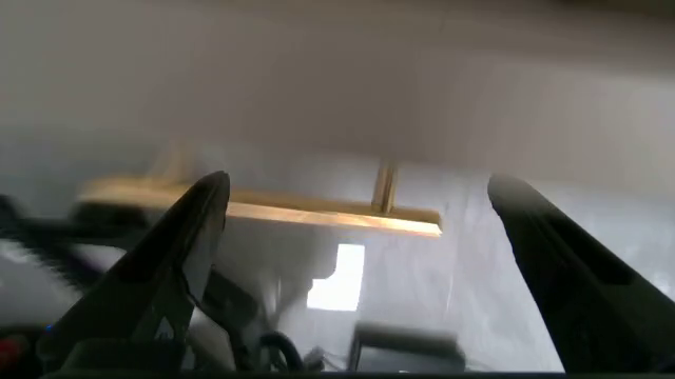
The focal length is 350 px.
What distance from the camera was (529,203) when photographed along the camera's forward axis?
10.4cm

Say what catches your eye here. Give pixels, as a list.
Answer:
- gold handle (315, 211)

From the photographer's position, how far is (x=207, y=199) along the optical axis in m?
0.105
